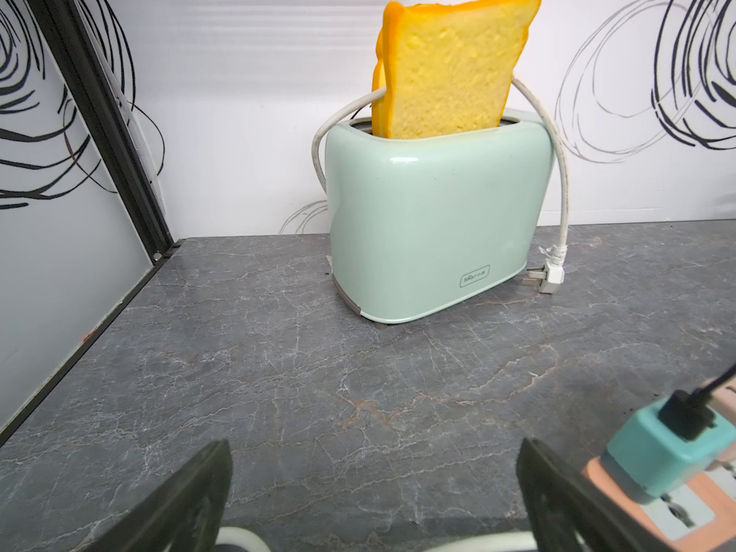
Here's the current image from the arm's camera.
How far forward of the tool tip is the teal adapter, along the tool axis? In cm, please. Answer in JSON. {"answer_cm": 3.3}
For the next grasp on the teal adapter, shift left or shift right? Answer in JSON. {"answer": "right"}
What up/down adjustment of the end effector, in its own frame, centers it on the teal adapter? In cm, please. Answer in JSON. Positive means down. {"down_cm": 4.9}
